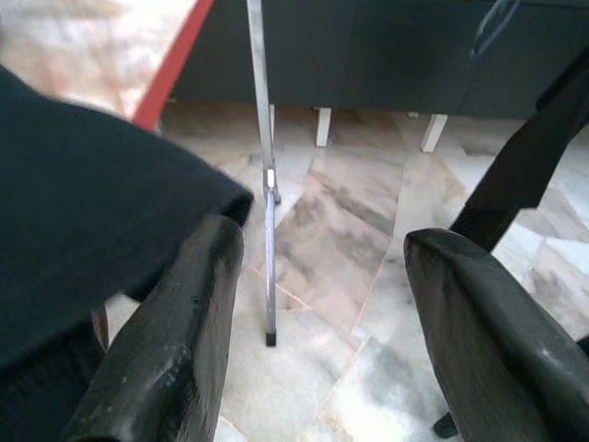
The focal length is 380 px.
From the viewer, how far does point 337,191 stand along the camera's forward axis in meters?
1.19

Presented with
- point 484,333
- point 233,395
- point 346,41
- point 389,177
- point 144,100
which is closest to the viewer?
point 484,333

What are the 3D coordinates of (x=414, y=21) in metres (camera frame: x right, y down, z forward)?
(0.283, -0.491, 0.930)

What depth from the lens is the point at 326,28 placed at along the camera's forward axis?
93.7 cm

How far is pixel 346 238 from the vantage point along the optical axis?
105.7cm

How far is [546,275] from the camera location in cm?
103.9

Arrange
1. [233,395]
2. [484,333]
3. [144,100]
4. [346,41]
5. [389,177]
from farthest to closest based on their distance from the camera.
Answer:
[389,177] > [346,41] > [233,395] > [144,100] > [484,333]

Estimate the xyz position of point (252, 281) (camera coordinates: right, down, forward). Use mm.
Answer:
(-116, 149, 934)

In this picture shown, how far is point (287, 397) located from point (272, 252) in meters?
0.29

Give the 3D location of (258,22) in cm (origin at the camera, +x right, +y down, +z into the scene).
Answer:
(-6.0, -28.4, 54.0)

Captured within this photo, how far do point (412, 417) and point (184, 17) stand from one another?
0.80 m

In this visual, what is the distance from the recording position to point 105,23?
19.9 cm

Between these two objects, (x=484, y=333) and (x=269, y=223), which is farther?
(x=269, y=223)

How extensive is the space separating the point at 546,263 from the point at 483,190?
1.990ft

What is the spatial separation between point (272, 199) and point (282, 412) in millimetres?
423

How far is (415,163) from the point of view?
132.6 centimetres

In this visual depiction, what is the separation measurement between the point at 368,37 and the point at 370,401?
0.86 m

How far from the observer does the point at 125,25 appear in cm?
19.9

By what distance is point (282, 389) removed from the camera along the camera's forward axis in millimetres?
774

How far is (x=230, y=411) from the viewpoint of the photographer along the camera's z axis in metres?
0.74

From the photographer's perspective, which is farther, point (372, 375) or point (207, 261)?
point (372, 375)

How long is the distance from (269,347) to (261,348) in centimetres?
1.6

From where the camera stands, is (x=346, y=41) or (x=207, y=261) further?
(x=346, y=41)
